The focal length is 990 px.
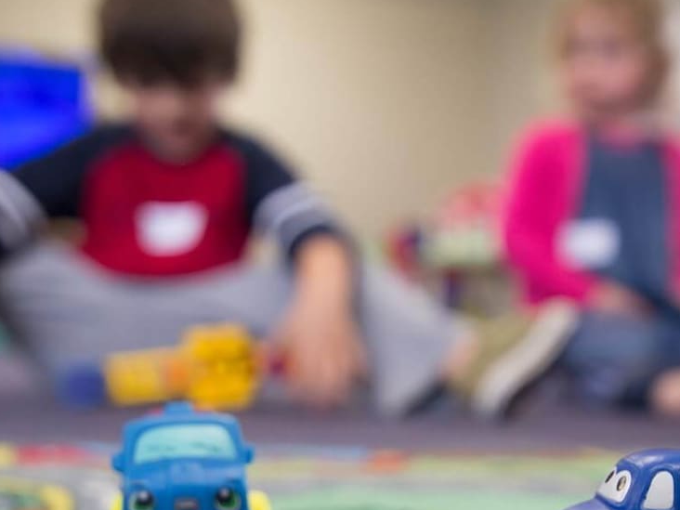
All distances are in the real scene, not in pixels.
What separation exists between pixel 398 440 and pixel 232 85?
17.5 inches

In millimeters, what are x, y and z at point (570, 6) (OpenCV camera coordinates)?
(313, -336, 1332)

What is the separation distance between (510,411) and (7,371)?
3.15 ft

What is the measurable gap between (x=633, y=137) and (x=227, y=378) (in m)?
0.70

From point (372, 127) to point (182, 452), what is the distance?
361 cm

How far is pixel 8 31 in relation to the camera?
3.36 m

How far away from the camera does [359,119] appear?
386 cm

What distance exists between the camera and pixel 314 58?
3772 millimetres

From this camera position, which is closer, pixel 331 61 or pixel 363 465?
pixel 363 465

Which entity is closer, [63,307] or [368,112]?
[63,307]

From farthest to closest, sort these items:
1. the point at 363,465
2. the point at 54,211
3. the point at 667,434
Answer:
the point at 54,211 → the point at 667,434 → the point at 363,465

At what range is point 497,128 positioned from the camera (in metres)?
3.92

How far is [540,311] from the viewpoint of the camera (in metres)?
1.00

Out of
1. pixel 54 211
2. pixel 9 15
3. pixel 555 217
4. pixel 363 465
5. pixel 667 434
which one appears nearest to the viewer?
pixel 363 465

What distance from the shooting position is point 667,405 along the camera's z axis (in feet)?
3.45

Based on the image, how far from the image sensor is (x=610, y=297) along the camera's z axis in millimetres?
1209

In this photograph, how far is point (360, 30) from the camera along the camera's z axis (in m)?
3.84

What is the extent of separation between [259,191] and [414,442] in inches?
15.5

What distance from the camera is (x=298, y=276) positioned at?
1.03 m

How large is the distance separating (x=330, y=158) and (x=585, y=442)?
3068 mm

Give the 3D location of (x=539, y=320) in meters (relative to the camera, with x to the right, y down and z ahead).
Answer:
(0.19, 0.06, 0.96)

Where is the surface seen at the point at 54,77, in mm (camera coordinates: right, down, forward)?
(-951, -592, 3327)

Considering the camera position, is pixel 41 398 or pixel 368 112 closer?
pixel 41 398
